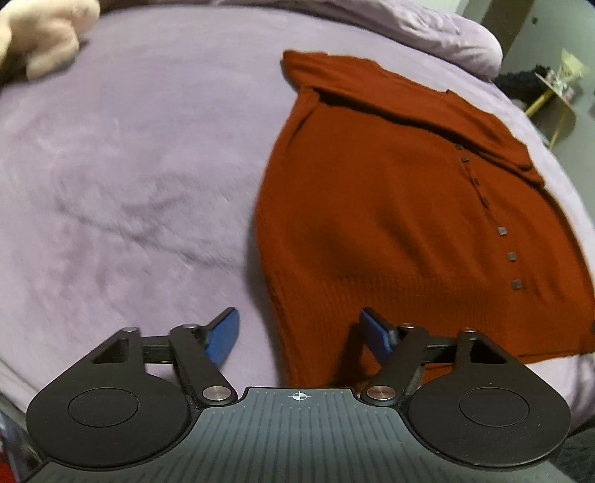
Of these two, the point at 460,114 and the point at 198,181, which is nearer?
the point at 198,181

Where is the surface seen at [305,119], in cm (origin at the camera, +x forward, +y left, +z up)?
(26.0, -0.9, 12.8)

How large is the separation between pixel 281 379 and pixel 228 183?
141 mm

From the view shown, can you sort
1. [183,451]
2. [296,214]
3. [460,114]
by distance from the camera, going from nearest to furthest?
[183,451] → [296,214] → [460,114]

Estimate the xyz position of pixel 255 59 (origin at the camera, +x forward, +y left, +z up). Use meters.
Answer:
(0.351, 0.063, 0.285)

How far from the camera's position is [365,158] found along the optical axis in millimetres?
240

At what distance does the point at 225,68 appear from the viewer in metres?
0.317

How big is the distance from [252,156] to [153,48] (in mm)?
366

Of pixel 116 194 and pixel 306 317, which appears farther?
pixel 116 194

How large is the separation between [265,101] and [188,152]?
0.120 meters

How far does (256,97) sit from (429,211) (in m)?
0.221

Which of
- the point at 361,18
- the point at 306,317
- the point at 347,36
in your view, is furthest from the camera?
the point at 361,18

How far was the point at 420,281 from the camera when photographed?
0.608 ft

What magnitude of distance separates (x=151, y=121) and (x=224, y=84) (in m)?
0.111

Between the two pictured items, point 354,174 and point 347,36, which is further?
point 347,36

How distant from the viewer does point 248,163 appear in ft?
0.706

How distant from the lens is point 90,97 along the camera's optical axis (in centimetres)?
24.0

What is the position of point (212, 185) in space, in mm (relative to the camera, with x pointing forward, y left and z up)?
(197, 63, 45)

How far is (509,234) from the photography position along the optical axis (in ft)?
0.782

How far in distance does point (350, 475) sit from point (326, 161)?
0.221 metres

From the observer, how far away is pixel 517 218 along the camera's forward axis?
0.264 meters

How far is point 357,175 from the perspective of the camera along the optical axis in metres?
0.224

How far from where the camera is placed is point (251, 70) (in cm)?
32.4
